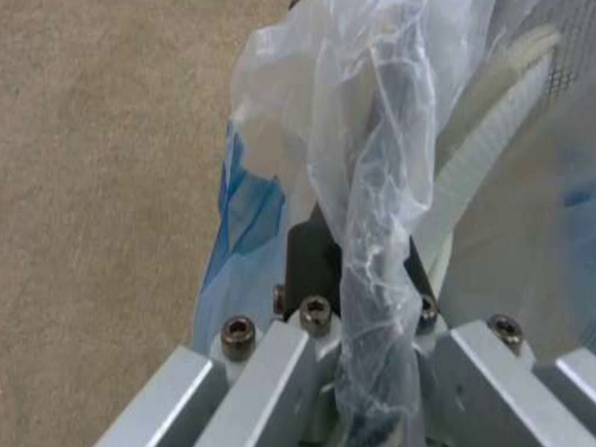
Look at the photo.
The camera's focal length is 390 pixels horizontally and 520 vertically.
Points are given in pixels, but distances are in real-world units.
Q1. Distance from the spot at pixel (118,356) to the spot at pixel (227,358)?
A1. 29.9 centimeters.

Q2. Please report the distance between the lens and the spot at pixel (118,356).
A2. 34.7 centimeters.

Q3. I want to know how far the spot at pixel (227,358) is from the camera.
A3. 9.3 centimeters.

